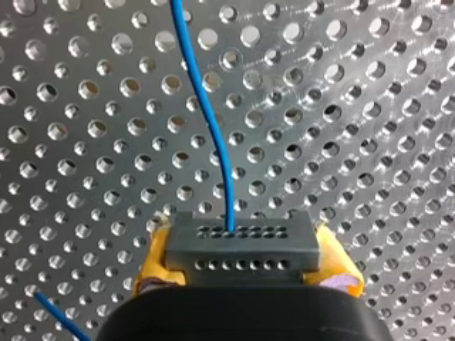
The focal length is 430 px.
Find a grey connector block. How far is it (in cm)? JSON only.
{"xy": [260, 255], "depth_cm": 11.6}
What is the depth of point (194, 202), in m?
0.241
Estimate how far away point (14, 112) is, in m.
0.213
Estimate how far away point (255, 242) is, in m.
0.120
